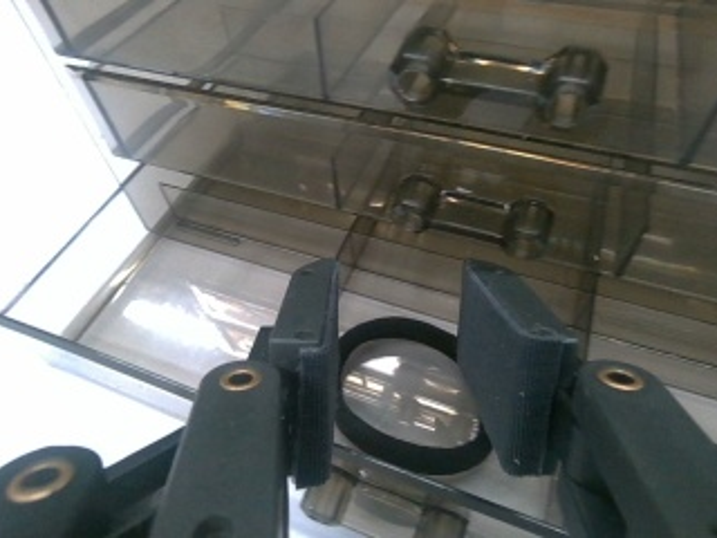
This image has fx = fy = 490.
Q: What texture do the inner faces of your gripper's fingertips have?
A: Fine ridges
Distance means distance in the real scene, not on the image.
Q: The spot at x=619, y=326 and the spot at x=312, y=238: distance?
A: 101 millimeters
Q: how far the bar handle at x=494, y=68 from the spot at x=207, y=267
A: 118 millimeters
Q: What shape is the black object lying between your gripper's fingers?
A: A round ring
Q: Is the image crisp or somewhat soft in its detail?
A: Somewhat soft
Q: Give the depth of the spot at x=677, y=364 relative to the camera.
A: 142 millimeters
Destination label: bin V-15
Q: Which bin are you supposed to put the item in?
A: V-15
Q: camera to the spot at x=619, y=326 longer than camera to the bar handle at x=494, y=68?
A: yes
